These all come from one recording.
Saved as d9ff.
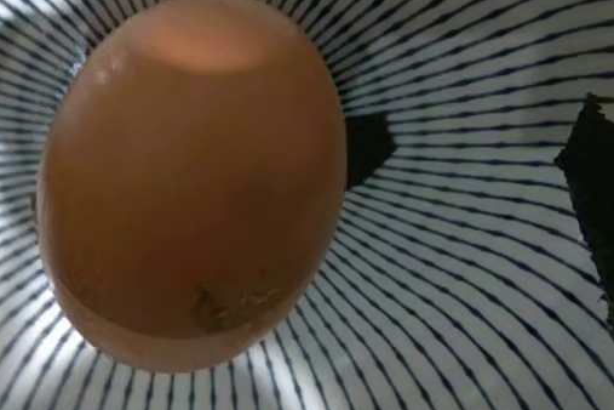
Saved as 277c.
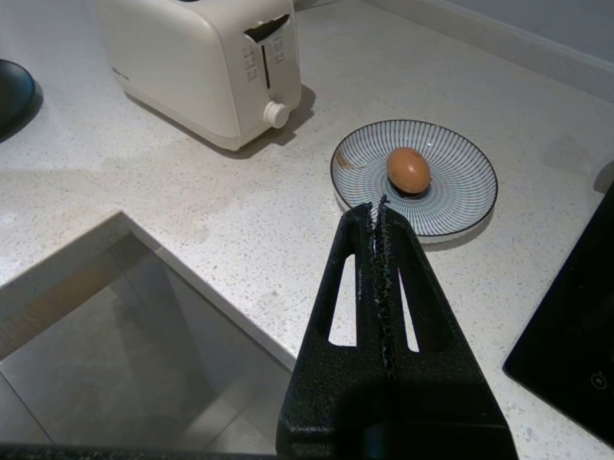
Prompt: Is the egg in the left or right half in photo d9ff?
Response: left

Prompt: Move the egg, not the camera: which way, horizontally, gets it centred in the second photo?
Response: left

